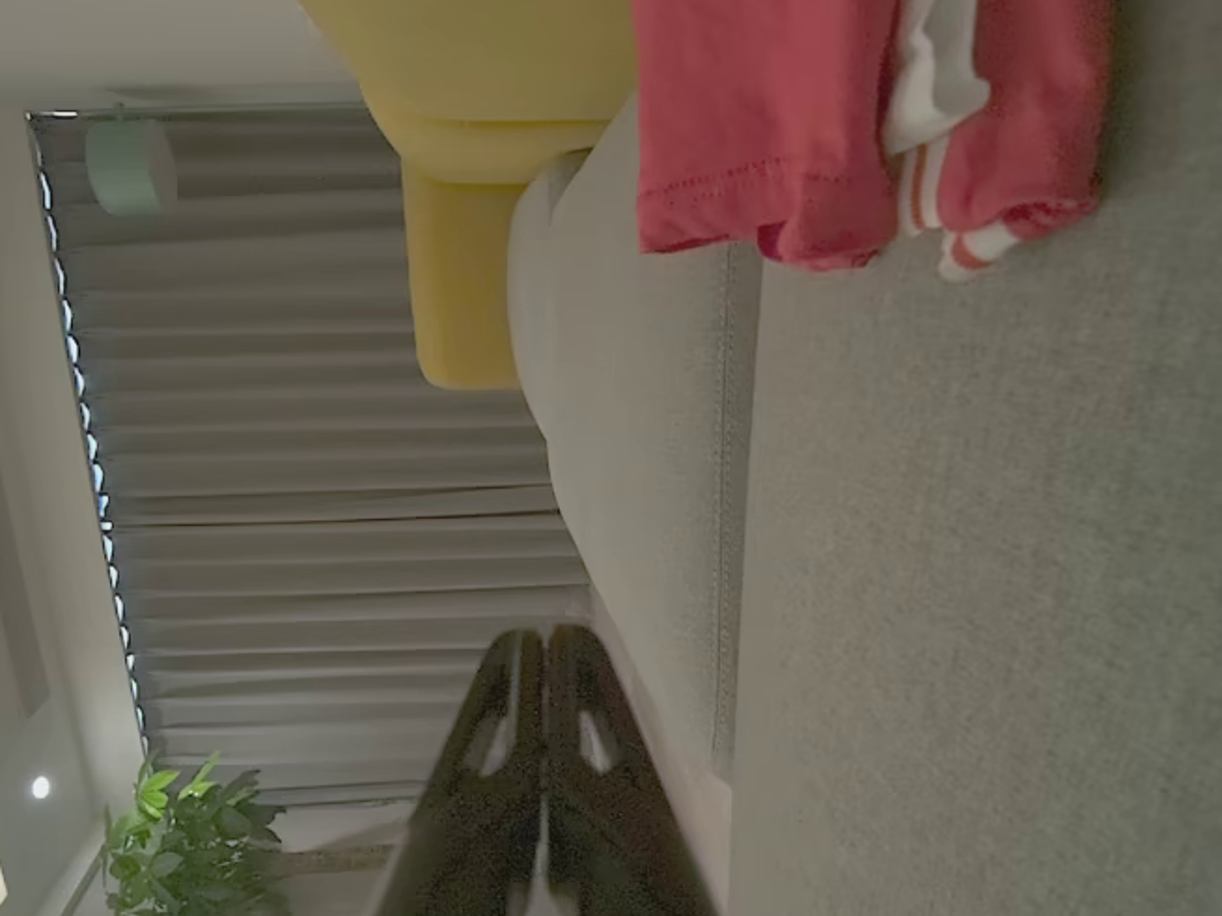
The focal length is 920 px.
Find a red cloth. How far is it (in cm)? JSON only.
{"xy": [1021, 161], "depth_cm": 15.1}
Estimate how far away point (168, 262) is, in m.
3.45
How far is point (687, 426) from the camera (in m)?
0.61
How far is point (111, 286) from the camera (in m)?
3.47
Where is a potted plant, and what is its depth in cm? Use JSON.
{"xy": [191, 842], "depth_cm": 334.4}
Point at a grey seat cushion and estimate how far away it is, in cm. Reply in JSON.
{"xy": [631, 325], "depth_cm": 68.3}
